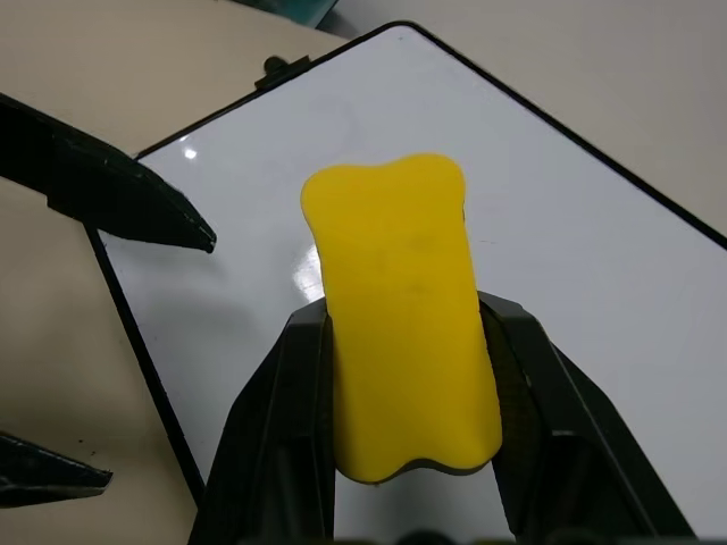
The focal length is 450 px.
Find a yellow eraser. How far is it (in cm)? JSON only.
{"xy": [415, 396], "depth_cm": 7.9}
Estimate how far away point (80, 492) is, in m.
0.107
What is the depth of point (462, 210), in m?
0.093
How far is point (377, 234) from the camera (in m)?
0.091
